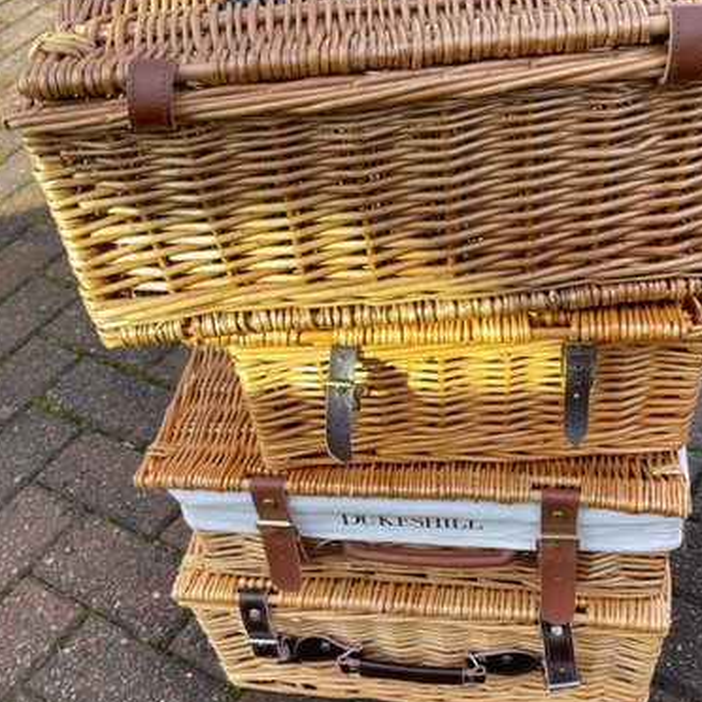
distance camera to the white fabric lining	108.3 cm
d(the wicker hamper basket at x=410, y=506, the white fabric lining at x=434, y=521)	2.6 cm
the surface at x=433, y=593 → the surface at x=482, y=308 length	29.7 cm
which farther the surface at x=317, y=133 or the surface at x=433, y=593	the surface at x=433, y=593
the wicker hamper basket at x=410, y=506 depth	107.1 cm
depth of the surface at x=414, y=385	101.0 cm
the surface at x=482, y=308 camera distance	93.9 cm
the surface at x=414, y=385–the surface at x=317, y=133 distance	22.2 cm
